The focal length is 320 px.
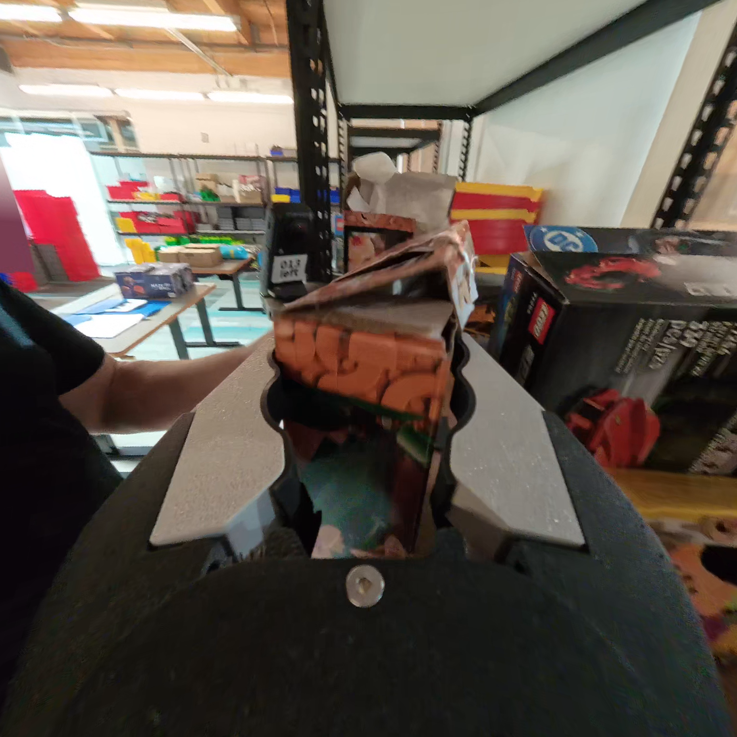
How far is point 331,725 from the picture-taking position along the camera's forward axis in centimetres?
3.8

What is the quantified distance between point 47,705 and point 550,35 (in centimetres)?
112.1

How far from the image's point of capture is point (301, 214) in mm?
306

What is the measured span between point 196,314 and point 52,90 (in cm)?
404.2

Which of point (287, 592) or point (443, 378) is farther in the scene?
point (443, 378)

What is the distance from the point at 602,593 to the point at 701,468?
0.223 metres

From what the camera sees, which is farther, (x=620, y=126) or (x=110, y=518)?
(x=620, y=126)

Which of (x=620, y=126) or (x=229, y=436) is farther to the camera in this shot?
(x=620, y=126)

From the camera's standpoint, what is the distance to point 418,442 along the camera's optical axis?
0.356 ft

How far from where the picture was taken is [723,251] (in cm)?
20.9

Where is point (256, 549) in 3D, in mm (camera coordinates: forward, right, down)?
(69, -24, 39)

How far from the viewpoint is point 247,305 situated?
4.290 meters

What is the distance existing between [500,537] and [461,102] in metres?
1.754

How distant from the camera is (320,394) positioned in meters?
0.116

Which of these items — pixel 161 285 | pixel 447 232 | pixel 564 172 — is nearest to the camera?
pixel 447 232

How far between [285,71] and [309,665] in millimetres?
6900

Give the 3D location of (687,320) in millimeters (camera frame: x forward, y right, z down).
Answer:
(150, 150, -22)

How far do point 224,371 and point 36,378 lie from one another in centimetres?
15.6

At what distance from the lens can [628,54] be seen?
63.6 cm

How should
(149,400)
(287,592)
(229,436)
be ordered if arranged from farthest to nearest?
(149,400), (229,436), (287,592)

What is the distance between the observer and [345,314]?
10.5cm

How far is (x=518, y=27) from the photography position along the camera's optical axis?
667 millimetres

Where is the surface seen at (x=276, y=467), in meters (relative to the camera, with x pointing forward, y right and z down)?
(0.073, -0.021, 0.022)
